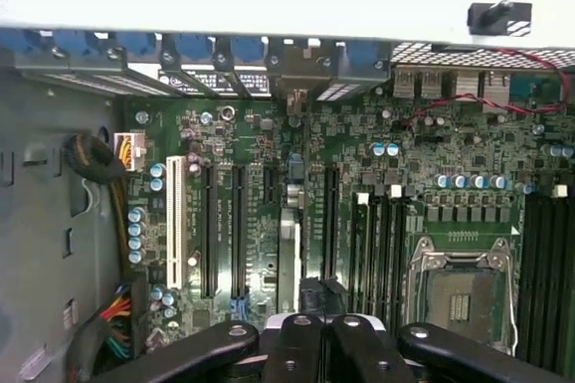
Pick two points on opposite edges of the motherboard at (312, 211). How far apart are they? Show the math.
Actual size ~ 27.1 cm
Edge pixels: (130, 210), (524, 213)
Apparent size = sqrt((524 - 130)**2 + (213 - 210)**2) = 394 px
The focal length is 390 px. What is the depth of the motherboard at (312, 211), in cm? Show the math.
Distance from the camera = focal length * actual size / apparent size = 390 * 27.1 / 394 = 26.8 cm
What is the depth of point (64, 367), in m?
0.199
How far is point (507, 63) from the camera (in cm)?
21.8
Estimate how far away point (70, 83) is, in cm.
18.3
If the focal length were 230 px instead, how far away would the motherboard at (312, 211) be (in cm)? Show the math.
Distance from the camera = focal length * actual size / apparent size = 230 * 27.1 / 394 = 15.8 cm
